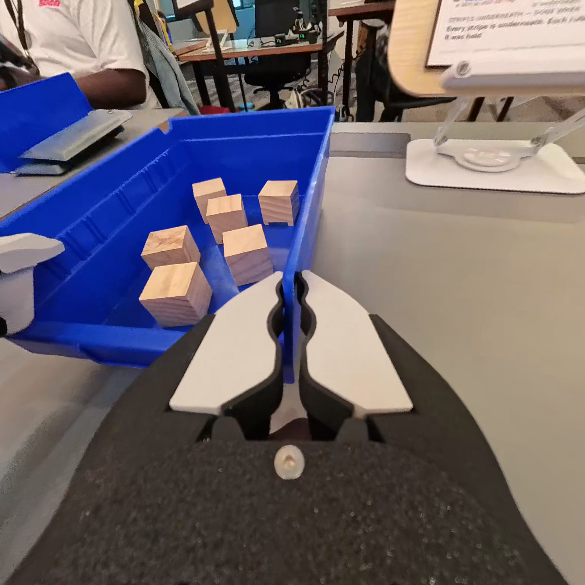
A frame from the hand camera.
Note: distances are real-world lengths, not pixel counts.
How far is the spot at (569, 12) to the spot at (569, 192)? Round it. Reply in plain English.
approx 19 centimetres

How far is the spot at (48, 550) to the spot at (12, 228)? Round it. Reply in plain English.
approx 22 centimetres

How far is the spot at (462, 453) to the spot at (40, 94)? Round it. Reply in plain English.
approx 83 centimetres

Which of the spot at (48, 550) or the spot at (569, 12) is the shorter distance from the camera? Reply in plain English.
It's the spot at (48, 550).

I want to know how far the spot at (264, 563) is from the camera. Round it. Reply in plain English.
Its depth is about 4 centimetres.

